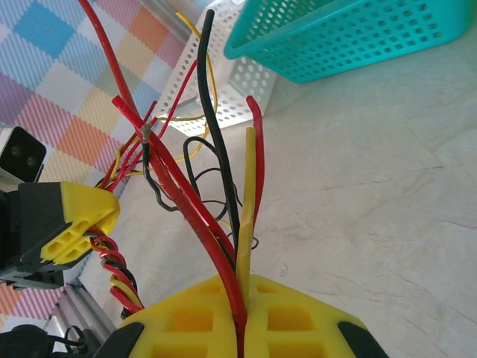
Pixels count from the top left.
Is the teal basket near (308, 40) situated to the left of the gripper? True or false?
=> False
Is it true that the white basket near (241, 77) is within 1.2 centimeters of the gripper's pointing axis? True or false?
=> False
